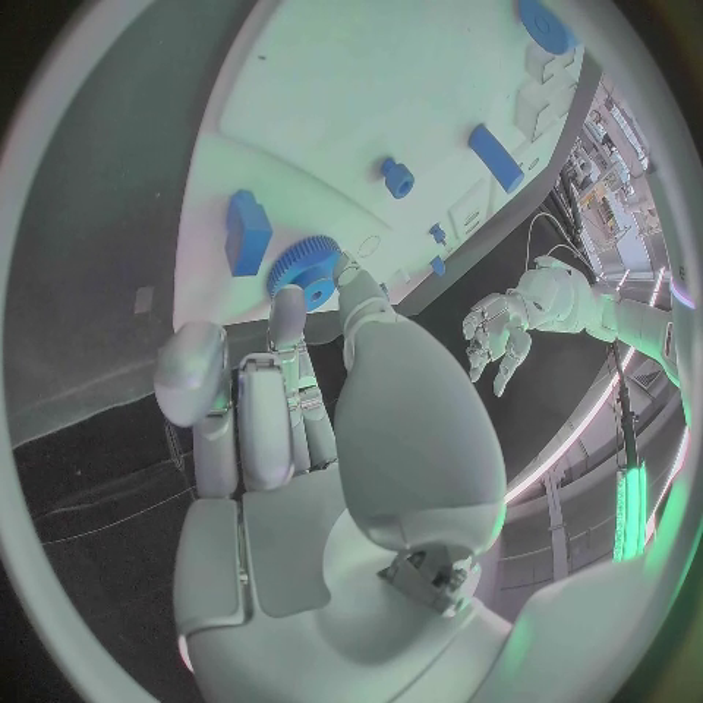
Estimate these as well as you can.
Prompt: In terms of distance from the camera, does the point at (257, 166) exceed the point at (315, 236)? Answer in JSON.
Response: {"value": false}

Prompt: does the point at (443, 142) sit further than 4.4 cm away from the lens
Answer in JSON.
Response: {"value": true}

Prompt: Where along the depth axis is the point at (214, 242), counting from the camera? Answer in cm. Answer in JSON.
Response: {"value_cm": 8.2}

Prompt: What's nearer the camera in this picture, the point at (279, 189) or the point at (262, 325)? Answer in JSON.
Response: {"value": "point at (279, 189)"}

Prompt: 7.5 cm — is the point at (380, 240) closer than that to the camera? Answer in JSON.
Response: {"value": false}

Prompt: Checking: how far is the point at (315, 236) from the point at (257, 166)? Answer in cm. Answer in JSON.
Response: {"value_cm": 6.0}

